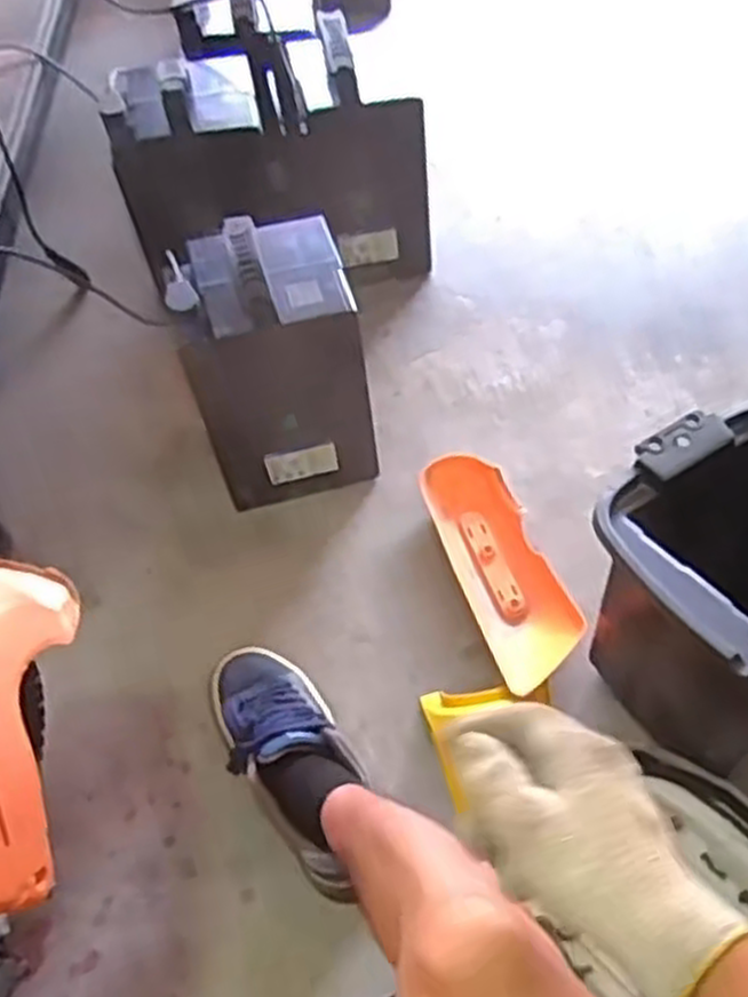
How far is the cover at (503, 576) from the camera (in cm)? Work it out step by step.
Opposite edges: (440, 456), (547, 681)
Actual span ≈ 28.2 cm
Span in pixels = √((547 - 440)² + (681 - 456)²) = 249 px
Focal length ≈ 900 px
Distance from the camera = focal length · actual span / span in pixels = 900 · 28.2 / 249 = 101.9 cm
